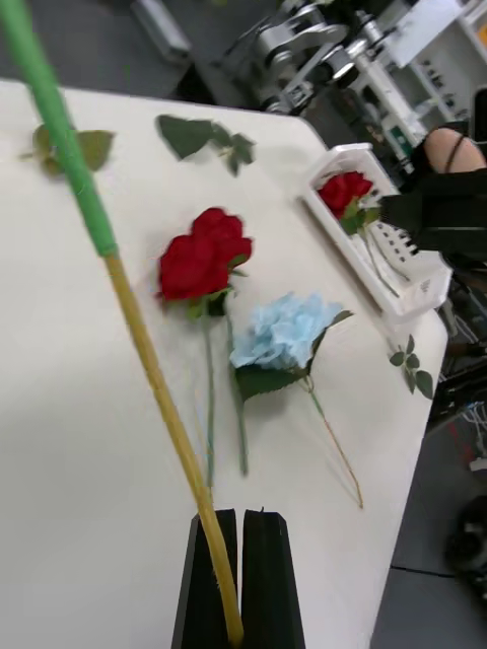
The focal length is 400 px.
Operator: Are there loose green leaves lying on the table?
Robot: Yes, a few leaf sprigs are scattered on it.
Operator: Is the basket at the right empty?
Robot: No, there's a red flower in it.
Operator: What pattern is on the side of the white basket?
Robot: Rows of holes
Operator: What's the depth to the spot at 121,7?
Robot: I'd estimate 7.5 ft.
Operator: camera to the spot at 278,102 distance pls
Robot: 7.4 ft.
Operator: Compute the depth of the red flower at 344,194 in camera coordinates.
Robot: It's 2.7 ft away.
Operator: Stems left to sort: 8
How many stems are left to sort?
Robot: 8 stems
